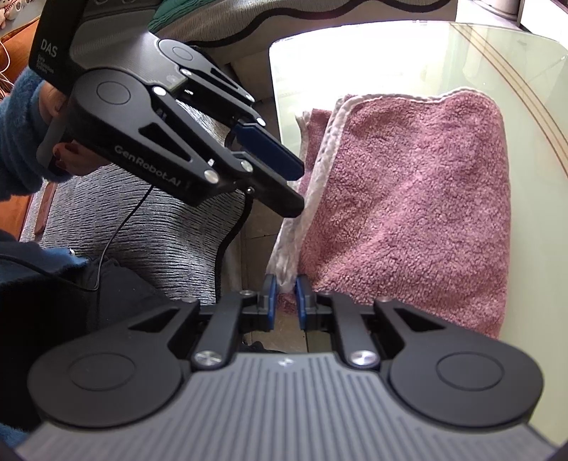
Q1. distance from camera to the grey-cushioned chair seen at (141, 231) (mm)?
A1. 369 mm.

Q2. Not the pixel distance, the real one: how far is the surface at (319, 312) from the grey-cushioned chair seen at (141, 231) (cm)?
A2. approx 36.4 cm

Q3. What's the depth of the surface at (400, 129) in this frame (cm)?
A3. The surface at (400, 129) sits about 19.3 cm away.

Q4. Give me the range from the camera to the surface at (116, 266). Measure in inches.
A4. Depth: 12.4 in.

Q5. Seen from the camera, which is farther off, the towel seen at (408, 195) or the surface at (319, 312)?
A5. The towel seen at (408, 195) sits farther back.

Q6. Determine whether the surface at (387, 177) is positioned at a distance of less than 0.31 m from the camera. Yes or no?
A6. yes

